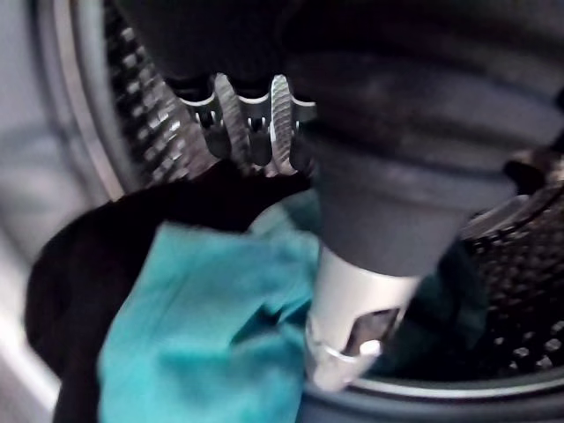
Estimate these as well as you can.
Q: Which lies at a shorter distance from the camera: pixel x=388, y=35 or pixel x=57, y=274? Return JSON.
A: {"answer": "pixel x=388, y=35"}
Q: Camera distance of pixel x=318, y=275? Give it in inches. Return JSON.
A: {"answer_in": 2.9}
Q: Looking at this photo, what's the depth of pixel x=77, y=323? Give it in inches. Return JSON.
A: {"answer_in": 4.9}
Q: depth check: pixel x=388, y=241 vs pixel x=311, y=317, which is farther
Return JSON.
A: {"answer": "pixel x=311, y=317"}
